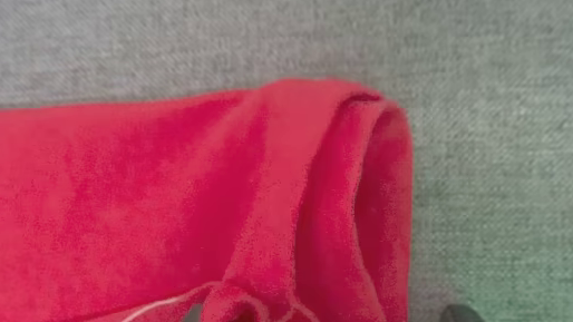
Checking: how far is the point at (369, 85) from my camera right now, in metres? Roughly 0.112 metres from the viewpoint.
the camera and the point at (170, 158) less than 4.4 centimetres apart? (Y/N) N
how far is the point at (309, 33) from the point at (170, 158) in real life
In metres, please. Close to 0.038 metres.
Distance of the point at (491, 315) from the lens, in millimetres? The depth is 102 millimetres.
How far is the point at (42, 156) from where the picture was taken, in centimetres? About 11.7 centimetres from the camera.
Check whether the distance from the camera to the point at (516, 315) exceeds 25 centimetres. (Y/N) N
